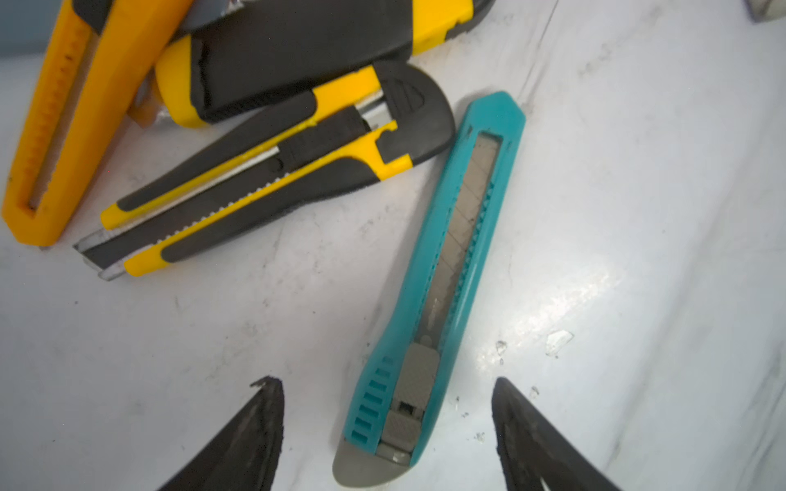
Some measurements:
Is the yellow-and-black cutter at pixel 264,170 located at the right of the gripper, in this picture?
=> Nope
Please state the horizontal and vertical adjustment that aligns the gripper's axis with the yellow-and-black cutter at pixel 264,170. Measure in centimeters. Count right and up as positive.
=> [-4.8, 6.2]
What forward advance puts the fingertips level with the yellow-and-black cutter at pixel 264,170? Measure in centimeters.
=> 4.3
